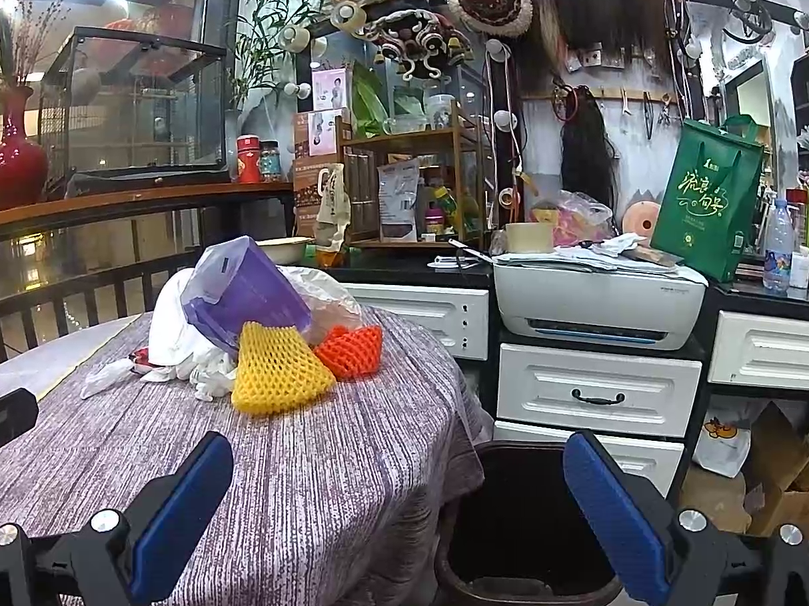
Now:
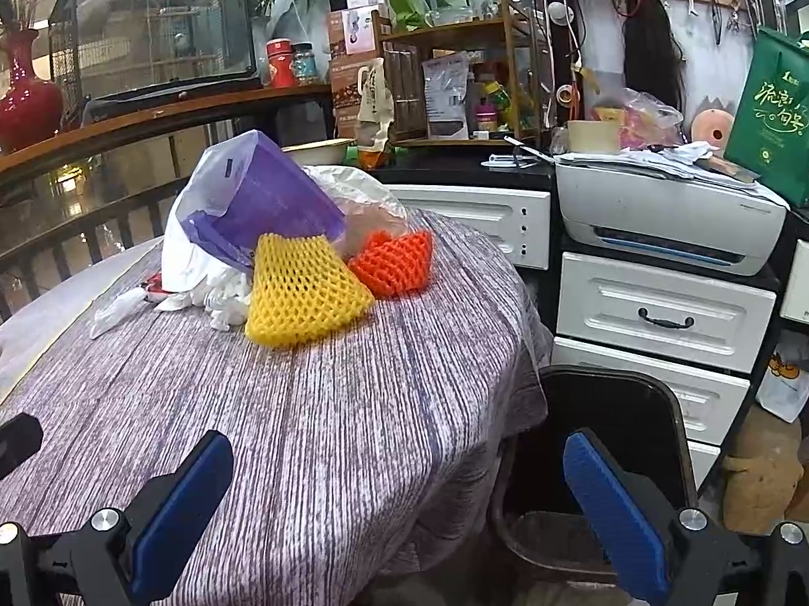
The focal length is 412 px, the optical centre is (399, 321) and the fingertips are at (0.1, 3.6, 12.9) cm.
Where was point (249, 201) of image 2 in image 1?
[238, 294]
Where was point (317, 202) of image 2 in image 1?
[290, 298]
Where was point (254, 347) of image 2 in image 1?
[236, 414]
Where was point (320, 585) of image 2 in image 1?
[302, 582]
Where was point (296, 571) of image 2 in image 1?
[284, 569]
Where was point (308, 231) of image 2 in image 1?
[282, 322]
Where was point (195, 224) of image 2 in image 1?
[195, 308]
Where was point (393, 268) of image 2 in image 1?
[350, 355]
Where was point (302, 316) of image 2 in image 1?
[278, 390]
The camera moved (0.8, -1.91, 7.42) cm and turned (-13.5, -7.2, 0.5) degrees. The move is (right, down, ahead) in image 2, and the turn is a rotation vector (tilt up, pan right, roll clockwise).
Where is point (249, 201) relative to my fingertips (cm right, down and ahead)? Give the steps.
Match in image 1: (238, 294)
Lens distortion: small
With the camera's turn undone = (238, 294) rotated by (13.5, 7.2, -0.5) degrees = (289, 197)
Shift in x = 289 - 249 = 40 px
Pixels from centre = 289 - 399 = -110 px
Depth = (focal length * move right - pixels from centre * move ahead) / shift = (412 * 0.8 - (-110) * 7.42) / 40 = (329.6 - (-816.2)) / 40 = 1145.8 / 40 = 28.6 cm
Right of the camera ≈ -11.3 cm
Down from the camera ≈ -9.0 cm
Offset = (right, down, depth) - fingertips = (-11.3, -9.0, 28.6) - (0.1, 3.6, 12.9) = (-11.4, -12.6, 15.7) cm
Would closing now pinch that exact spot? no
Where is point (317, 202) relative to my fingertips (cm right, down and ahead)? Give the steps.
Match in image 1: (290, 298)
Lens distortion: small
With the camera's turn undone = (290, 298) rotated by (13.5, 7.2, -0.5) degrees = (340, 200)
Shift in x = 340 - 317 = 23 px
Pixels from centre = 340 - 399 = -59 px
Depth = (focal length * move right - pixels from centre * move ahead) / shift = (412 * 0.8 - (-59) * 7.42) / 23 = (329.6 - (-437.78)) / 23 = 767.38 / 23 = 33.4 cm
Right of the camera ≈ -7.0 cm
Down from the camera ≈ -10.1 cm
Offset = (right, down, depth) - fingertips = (-7.0, -10.1, 33.4) - (0.1, 3.6, 12.9) = (-7.1, -13.7, 20.5) cm
Would closing now pinch that exact spot? no
